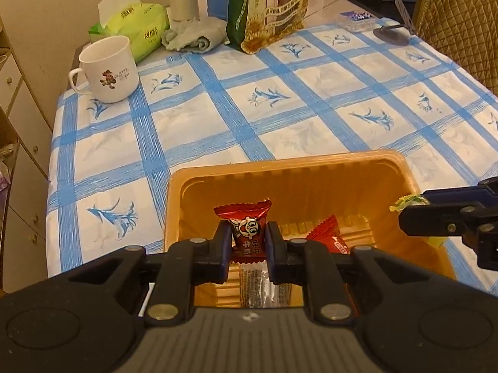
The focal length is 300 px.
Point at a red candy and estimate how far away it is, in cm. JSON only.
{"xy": [247, 218], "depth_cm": 14.5}
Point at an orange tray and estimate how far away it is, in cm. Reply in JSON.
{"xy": [355, 188], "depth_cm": 26.4}
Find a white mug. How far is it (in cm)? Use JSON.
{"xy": [106, 63], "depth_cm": 36.7}
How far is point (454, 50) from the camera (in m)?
0.793
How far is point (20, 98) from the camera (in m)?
0.890
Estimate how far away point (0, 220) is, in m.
0.598
